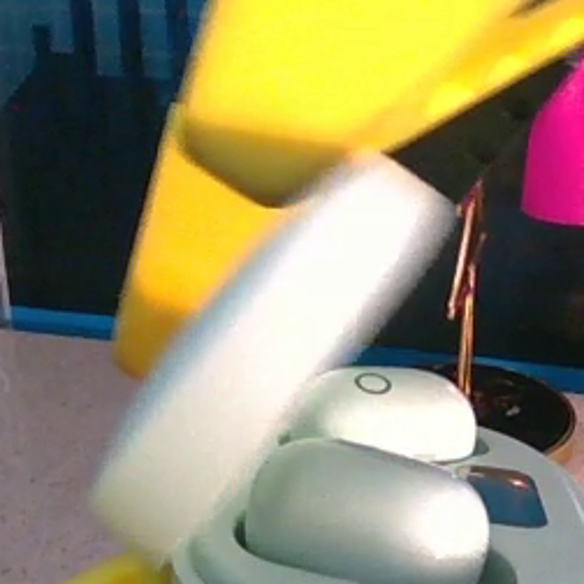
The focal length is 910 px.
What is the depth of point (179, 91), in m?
0.754
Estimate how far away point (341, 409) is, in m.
0.092
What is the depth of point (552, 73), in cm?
17.0
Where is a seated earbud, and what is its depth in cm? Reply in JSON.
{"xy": [367, 515], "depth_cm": 7.2}
